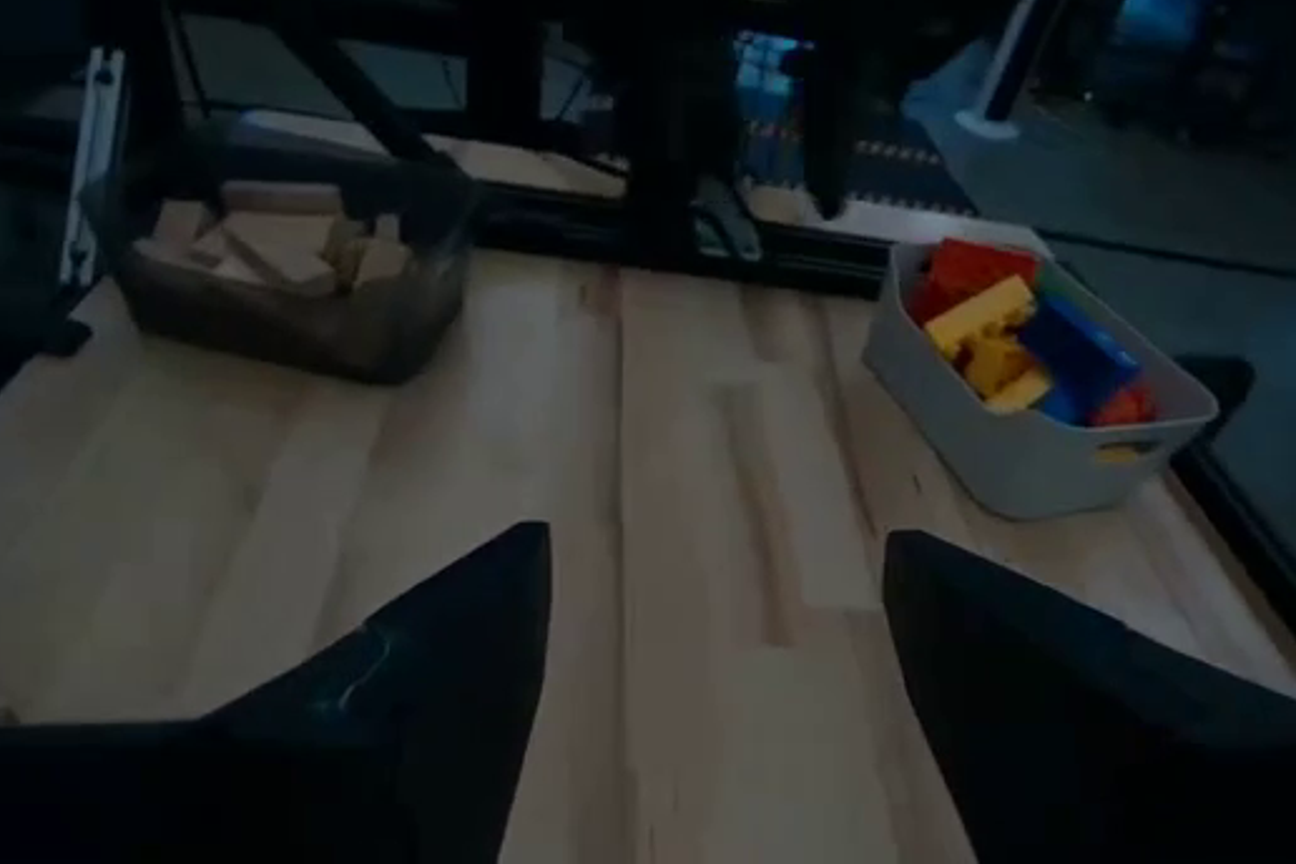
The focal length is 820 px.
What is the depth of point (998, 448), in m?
0.475
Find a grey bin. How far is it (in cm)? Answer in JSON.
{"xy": [1041, 470], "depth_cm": 46.6}
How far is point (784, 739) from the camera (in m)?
0.359
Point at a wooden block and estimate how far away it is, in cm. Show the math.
Location: (267, 197)
Endpoints: (221, 193), (339, 201)
Span in the image = sqrt((339 - 221)^2 + (201 - 193)^2) = 118 px
True span: about 8.0 cm
Depth = focal length * true span / span in the image = 820 * 8.0 / 118 = 55.6 cm
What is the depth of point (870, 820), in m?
0.339
